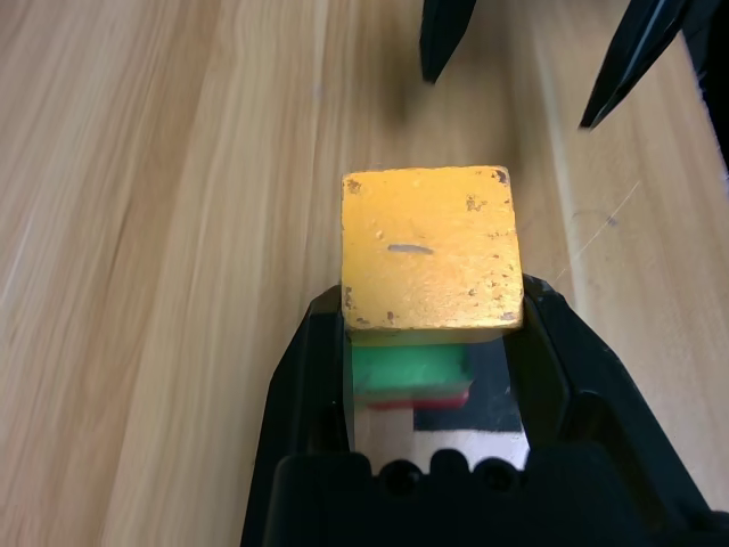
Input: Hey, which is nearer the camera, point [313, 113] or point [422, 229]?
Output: point [422, 229]
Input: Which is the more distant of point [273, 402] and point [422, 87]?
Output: point [422, 87]
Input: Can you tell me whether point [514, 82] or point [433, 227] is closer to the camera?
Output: point [433, 227]
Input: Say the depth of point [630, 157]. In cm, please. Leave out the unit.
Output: 25.2
